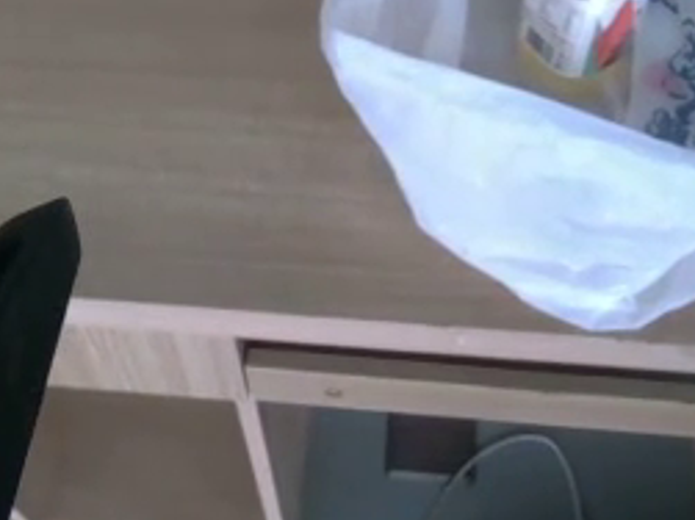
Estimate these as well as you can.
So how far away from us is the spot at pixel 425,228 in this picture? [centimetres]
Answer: 45.1 centimetres
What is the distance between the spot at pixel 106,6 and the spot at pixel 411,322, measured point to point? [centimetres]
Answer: 29.9 centimetres
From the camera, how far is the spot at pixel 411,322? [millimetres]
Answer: 462 millimetres
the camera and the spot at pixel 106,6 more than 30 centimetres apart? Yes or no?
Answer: Yes
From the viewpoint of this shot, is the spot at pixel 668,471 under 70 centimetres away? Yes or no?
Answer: No
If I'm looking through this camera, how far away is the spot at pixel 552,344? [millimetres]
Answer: 465 millimetres
